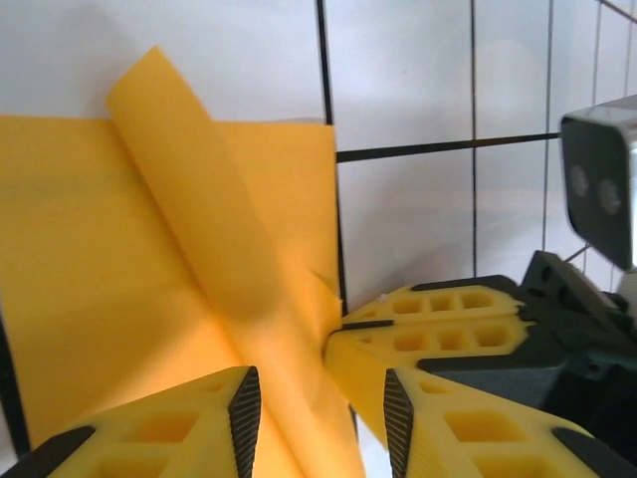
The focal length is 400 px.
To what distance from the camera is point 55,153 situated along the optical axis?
8.4 centimetres

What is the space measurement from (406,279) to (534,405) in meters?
0.074

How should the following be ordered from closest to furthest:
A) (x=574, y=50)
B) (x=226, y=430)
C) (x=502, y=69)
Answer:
(x=226, y=430) → (x=502, y=69) → (x=574, y=50)

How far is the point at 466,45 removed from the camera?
18.6cm

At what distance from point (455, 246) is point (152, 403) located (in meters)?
0.164

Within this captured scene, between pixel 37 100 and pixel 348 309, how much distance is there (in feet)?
0.372

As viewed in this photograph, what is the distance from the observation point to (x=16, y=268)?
0.082m

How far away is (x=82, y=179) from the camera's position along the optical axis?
0.288 feet

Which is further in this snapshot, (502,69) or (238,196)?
(502,69)

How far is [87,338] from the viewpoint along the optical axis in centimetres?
9.2

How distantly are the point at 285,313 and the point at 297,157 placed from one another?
4.9 centimetres

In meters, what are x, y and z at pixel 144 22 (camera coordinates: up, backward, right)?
(0.052, -0.093, -0.041)

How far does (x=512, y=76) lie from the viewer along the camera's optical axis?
0.220 meters

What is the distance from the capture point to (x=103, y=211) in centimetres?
9.1

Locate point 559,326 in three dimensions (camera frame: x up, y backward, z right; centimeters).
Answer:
(-2.6, -11.8, 7.3)

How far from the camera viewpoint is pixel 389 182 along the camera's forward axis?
6.26 inches

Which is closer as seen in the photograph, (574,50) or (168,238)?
(168,238)

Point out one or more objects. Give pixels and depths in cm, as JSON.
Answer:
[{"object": "paper plane", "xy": [150, 270], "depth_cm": 10.0}]
